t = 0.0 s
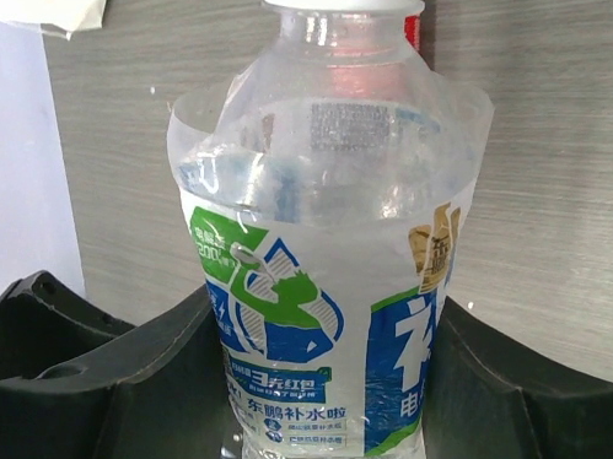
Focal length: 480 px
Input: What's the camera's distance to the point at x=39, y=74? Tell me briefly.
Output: Approximately 69.5 cm.
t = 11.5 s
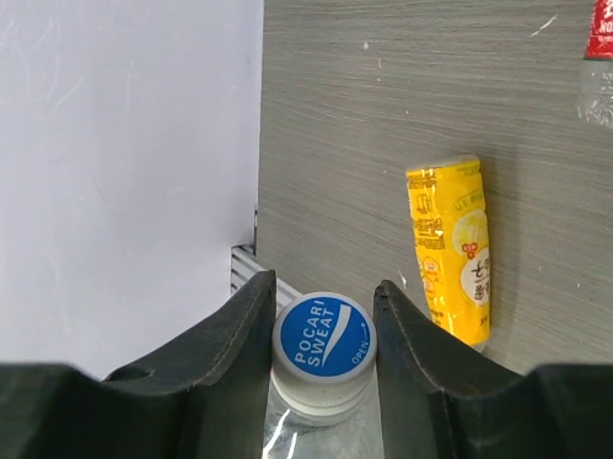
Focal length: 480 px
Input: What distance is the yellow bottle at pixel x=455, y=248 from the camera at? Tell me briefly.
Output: About 41.6 cm.
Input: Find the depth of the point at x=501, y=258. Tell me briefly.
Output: 44.2 cm from the camera.
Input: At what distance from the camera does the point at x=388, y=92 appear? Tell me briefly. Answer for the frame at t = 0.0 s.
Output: About 8.8 cm from the camera.
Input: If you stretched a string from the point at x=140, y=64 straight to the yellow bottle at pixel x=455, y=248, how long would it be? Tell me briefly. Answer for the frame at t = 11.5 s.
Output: approx 51.4 cm
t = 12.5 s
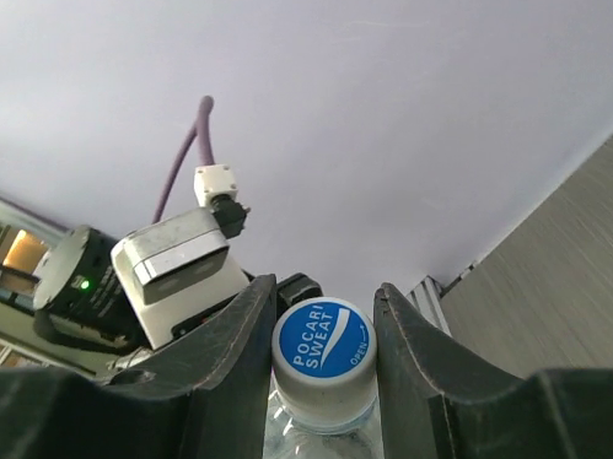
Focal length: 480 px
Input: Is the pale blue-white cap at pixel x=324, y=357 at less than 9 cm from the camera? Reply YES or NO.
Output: NO.
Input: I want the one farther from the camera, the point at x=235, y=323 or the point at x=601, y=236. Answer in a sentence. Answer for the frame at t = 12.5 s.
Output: The point at x=601, y=236, it's more distant.
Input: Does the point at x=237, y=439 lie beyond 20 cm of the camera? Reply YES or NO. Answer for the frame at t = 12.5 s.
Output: NO.
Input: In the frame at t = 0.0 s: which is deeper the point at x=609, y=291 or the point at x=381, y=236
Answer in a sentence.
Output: The point at x=609, y=291 is deeper.
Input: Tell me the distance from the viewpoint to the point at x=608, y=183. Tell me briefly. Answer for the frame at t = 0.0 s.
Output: Roughly 28.8 cm.
